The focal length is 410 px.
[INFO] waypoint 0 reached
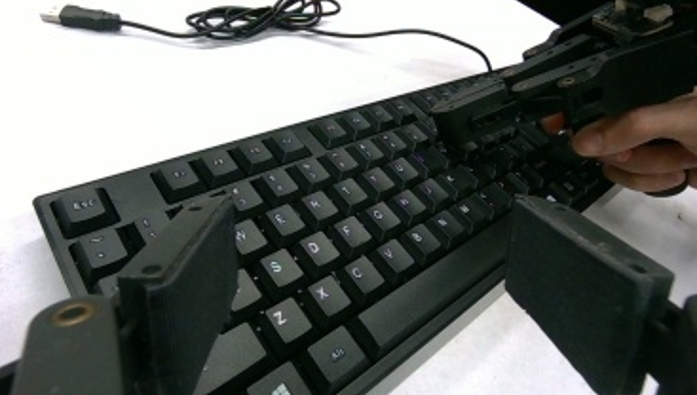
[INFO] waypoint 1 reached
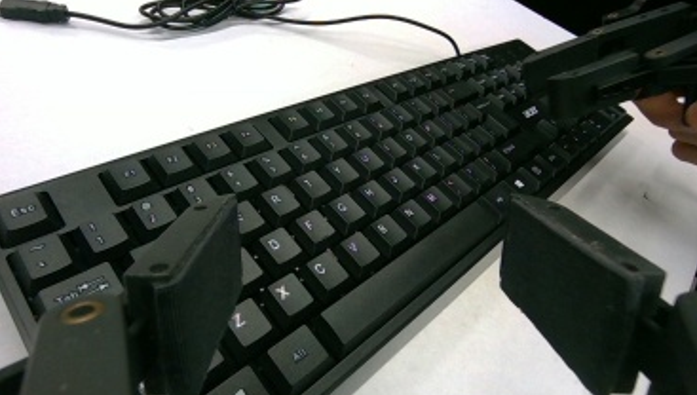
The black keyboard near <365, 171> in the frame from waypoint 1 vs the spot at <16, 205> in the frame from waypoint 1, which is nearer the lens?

spot at <16, 205> in the frame from waypoint 1

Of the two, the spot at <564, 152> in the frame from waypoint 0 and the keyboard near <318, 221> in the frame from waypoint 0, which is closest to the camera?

keyboard near <318, 221> in the frame from waypoint 0

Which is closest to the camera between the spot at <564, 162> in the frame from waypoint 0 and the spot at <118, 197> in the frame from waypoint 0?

spot at <118, 197> in the frame from waypoint 0

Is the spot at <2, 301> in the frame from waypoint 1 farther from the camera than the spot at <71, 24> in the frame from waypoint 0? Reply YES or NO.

NO

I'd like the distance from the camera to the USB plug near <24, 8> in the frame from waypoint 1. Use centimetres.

23.7

